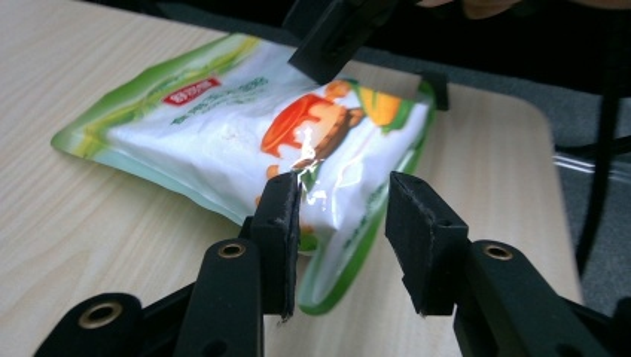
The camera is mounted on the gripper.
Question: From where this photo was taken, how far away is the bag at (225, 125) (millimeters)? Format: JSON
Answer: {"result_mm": 152}

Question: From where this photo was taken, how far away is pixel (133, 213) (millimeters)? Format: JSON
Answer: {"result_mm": 171}

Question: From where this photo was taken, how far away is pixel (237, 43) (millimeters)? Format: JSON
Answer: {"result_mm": 240}

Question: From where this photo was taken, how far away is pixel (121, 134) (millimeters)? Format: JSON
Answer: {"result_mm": 168}

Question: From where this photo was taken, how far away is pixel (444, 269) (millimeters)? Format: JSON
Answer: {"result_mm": 74}

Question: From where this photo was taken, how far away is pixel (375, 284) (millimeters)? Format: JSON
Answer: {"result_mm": 154}

